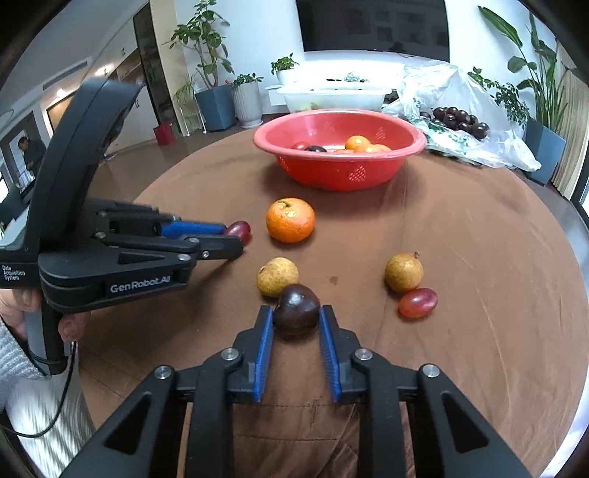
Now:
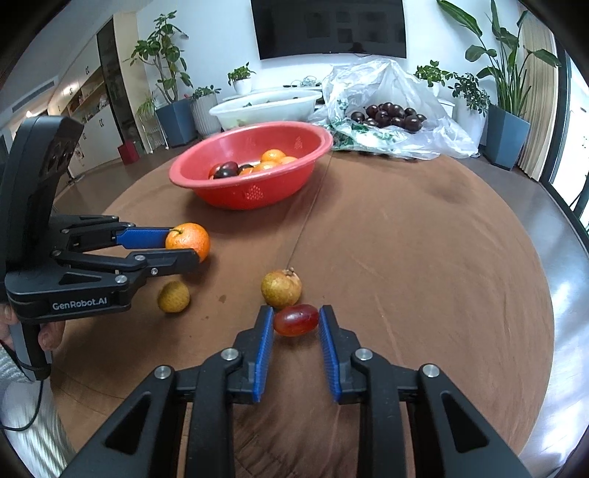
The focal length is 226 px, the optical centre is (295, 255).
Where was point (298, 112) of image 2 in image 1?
[370, 104]
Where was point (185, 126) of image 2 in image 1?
[225, 112]
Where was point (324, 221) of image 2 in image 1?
[420, 213]
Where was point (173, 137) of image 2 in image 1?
[212, 121]
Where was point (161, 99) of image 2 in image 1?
[200, 83]
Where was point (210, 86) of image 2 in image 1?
[252, 74]
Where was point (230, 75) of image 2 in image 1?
[273, 65]
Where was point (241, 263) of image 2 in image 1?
[348, 244]
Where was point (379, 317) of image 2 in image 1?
[481, 306]
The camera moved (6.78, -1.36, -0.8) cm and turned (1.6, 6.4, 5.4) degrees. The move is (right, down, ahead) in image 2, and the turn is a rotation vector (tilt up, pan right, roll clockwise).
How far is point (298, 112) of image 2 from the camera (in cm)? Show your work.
Match in image 1: (370, 104)
Lens distortion: too large to triangulate
Depth by eye ≈ 34.4 cm
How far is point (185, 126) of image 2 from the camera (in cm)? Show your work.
Match in image 1: (225, 112)
Lens distortion: too large to triangulate
Depth by eye ≈ 200.3 cm
